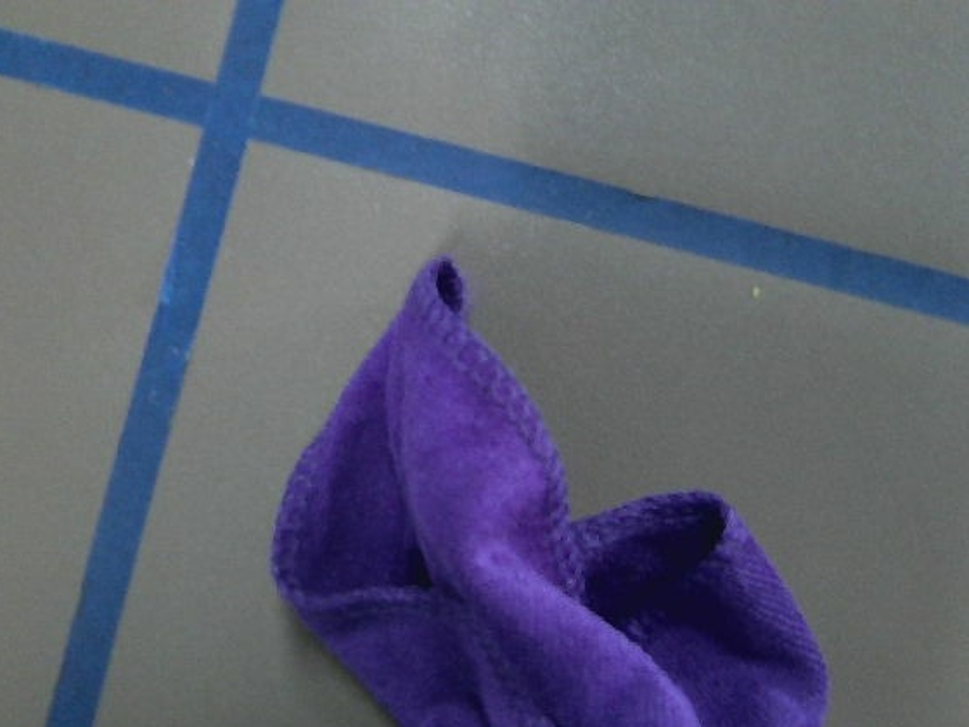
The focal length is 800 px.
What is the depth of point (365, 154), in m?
0.18
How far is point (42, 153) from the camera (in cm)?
17.4
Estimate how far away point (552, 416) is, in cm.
17.6
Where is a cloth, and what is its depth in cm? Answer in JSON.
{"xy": [609, 670], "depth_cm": 13.0}
